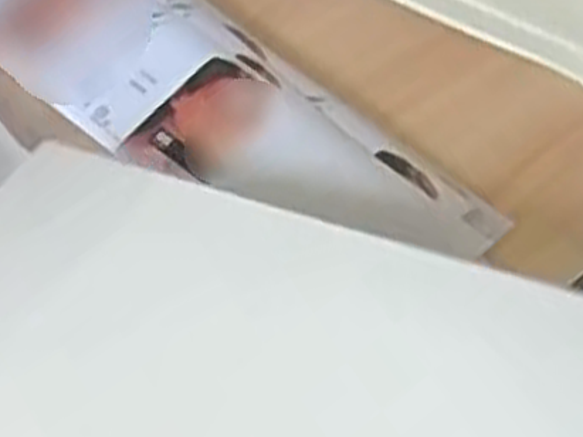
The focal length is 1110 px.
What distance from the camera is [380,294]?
18.58 inches

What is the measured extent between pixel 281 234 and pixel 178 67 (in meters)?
0.178

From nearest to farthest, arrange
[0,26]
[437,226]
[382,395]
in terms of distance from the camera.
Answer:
[382,395]
[437,226]
[0,26]

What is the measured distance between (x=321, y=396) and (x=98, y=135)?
0.808ft

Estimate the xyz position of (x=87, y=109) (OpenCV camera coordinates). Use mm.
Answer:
(-117, -62, 630)

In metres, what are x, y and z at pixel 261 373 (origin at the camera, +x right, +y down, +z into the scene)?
(-0.012, 0.062, 0.449)

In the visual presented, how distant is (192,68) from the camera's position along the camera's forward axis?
2.090 ft

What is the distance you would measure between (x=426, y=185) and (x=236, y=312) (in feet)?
0.602

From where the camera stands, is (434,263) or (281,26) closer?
(434,263)

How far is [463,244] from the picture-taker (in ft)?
1.958

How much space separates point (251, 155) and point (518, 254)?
160 millimetres

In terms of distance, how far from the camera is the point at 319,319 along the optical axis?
0.464 m

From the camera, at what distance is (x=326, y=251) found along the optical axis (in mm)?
492

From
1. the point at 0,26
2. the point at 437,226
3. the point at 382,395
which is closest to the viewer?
the point at 382,395

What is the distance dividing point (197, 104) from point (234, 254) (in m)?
0.165

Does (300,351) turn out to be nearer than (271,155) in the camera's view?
Yes

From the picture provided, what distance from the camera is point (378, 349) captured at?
455 mm

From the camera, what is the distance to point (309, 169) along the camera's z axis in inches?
23.97

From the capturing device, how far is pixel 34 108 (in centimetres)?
63.2

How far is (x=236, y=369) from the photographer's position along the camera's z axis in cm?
45.0

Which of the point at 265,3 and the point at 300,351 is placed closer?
the point at 300,351

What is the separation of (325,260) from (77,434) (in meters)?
0.131

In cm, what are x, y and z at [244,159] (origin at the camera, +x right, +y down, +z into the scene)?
(-2.6, -3.2, 61.2)
